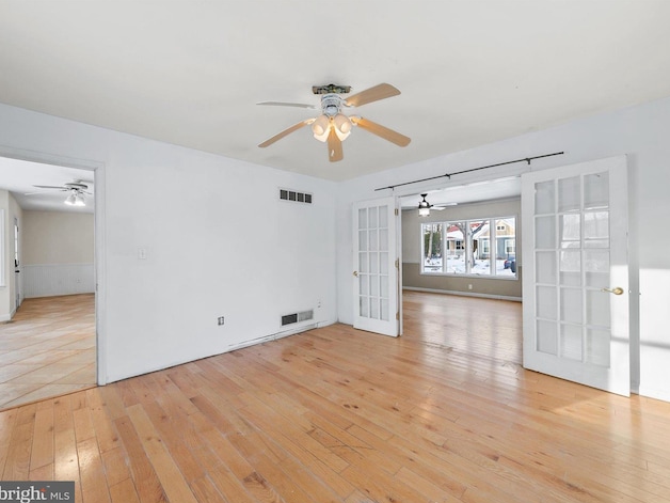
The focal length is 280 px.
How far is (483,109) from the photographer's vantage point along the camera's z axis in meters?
2.57

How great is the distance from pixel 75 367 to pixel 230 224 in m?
2.37

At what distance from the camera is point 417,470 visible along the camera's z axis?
1.69 metres

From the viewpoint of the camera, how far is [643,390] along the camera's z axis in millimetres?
2533

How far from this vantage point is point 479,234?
7.96 m

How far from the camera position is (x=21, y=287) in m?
7.17

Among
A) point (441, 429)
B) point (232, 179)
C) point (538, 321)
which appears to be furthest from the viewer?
point (232, 179)

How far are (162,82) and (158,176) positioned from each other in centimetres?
137

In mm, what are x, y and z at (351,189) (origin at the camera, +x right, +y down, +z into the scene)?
(288, -1077, 4970)

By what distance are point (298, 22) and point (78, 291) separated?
34.2ft

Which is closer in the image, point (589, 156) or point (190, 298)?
point (589, 156)

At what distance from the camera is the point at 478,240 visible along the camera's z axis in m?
8.01

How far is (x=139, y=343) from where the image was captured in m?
3.01

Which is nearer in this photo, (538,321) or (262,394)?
(262,394)

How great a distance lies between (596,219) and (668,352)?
1248 mm

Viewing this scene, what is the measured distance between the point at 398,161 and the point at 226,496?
391 centimetres

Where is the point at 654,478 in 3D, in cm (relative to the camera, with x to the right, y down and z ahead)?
(181, 129, 162)

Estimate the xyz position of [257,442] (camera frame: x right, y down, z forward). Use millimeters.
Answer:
(-534, 1318, 1952)

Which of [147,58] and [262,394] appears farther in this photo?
[262,394]

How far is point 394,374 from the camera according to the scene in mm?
3029

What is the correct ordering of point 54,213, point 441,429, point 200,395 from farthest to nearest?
point 54,213
point 200,395
point 441,429

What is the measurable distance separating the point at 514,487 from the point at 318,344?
2720mm

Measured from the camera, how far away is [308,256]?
4.71m
